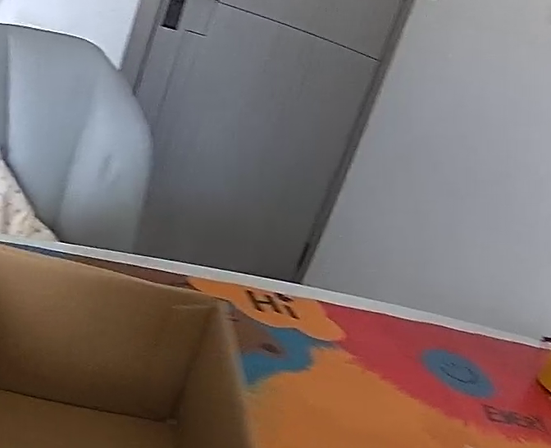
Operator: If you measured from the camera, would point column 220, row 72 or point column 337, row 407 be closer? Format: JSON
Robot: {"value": "point column 337, row 407"}
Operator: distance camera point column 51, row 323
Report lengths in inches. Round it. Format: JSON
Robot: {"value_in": 13}
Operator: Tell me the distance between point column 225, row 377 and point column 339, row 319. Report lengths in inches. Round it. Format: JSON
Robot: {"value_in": 15}
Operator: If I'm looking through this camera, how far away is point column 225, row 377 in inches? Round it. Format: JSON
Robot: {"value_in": 12}
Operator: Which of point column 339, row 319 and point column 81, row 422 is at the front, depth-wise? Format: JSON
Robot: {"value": "point column 81, row 422"}
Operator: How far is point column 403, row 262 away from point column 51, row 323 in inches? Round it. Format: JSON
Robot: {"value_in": 61}
